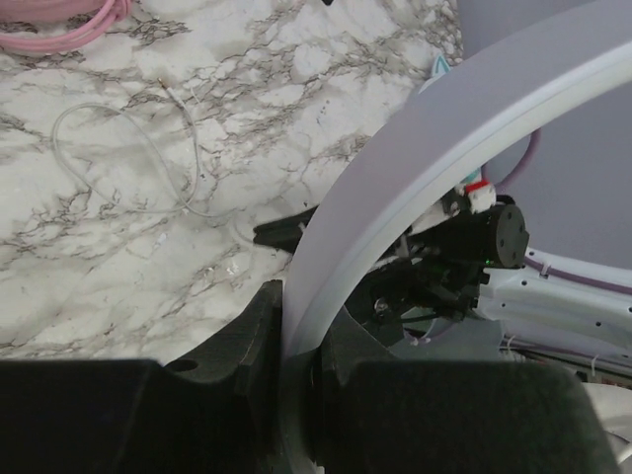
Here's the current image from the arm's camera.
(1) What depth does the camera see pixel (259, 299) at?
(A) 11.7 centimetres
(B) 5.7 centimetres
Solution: A
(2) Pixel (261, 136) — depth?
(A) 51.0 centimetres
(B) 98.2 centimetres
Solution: A
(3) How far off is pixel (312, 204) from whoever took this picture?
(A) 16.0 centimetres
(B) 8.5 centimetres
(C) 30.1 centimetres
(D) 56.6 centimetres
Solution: D
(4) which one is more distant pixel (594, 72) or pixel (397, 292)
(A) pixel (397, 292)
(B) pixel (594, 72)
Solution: A
